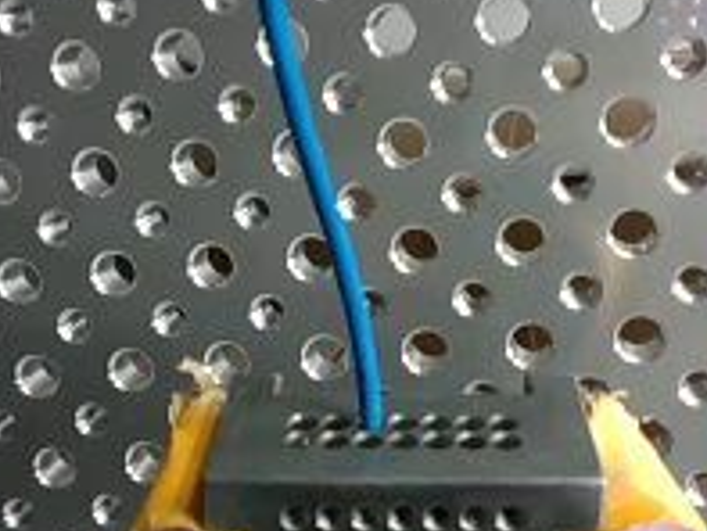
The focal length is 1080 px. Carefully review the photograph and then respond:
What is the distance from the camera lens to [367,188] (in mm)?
201

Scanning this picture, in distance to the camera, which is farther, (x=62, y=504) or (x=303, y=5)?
(x=62, y=504)

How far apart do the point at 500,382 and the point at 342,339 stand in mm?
32

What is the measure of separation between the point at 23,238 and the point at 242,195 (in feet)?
0.150

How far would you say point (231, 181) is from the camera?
0.205 meters

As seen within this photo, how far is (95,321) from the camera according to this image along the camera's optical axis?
217 millimetres

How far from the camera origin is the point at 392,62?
19.5 centimetres

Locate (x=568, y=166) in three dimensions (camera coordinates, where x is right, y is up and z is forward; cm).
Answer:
(3.9, 1.8, 19.4)

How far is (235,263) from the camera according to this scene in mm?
209

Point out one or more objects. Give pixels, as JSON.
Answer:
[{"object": "connector", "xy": [400, 461]}]

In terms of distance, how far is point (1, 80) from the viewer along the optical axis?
0.209 meters

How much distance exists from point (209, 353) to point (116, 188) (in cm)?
3.7

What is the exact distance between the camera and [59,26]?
0.671ft

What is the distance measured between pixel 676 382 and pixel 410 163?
0.064m

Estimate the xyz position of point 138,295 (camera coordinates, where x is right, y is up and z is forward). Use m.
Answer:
(-0.042, -0.006, 0.214)

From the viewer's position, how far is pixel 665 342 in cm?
19.8

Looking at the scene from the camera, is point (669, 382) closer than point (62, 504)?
Yes
